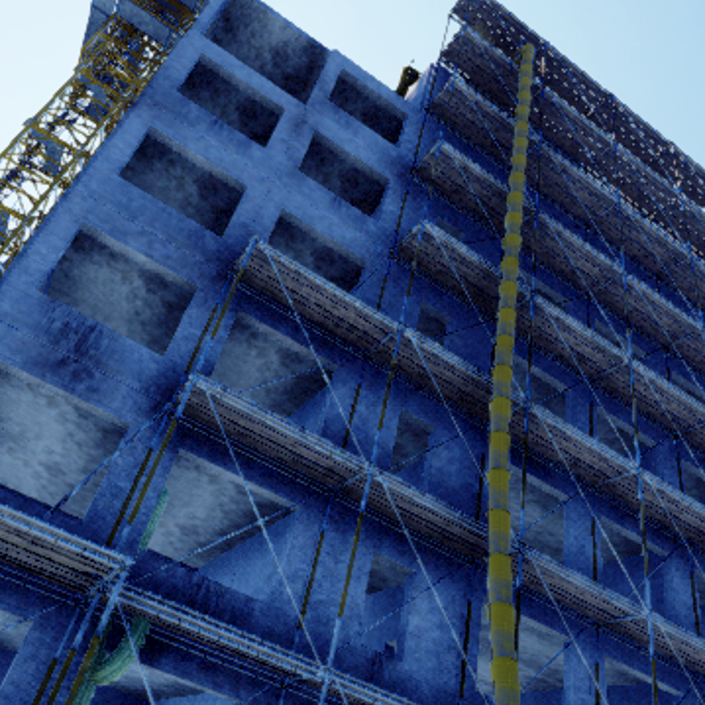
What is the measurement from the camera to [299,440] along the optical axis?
12460 mm

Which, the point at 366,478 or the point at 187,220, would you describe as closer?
the point at 366,478

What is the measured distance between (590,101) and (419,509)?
975 inches

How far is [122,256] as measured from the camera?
15.1m

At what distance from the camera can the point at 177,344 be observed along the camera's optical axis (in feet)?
44.6

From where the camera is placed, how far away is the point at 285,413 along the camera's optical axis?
18850mm

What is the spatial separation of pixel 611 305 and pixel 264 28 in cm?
1588

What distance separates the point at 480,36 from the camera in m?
25.8

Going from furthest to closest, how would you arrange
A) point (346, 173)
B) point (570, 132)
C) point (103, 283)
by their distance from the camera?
point (570, 132) > point (346, 173) > point (103, 283)

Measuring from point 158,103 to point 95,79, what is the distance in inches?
710

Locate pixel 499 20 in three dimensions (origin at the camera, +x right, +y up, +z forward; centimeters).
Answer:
(590, 1358, 2759)

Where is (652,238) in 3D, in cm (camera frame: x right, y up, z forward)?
(1170, 440, 2642)

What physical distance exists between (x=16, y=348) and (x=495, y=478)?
9.98 metres

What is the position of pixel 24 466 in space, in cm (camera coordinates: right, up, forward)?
(-887, -307, 1602)

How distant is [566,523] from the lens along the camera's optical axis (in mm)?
18063

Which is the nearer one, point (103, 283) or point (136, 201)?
point (136, 201)

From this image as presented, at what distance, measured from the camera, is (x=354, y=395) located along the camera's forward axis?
15.7m

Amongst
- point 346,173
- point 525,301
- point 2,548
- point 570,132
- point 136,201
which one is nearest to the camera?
point 2,548

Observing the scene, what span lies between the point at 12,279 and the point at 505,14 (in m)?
24.9

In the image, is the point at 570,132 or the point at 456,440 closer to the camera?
the point at 456,440

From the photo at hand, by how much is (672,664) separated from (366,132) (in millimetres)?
18262

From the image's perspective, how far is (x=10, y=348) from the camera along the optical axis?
37.7 ft

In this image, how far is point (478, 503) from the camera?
52.2ft
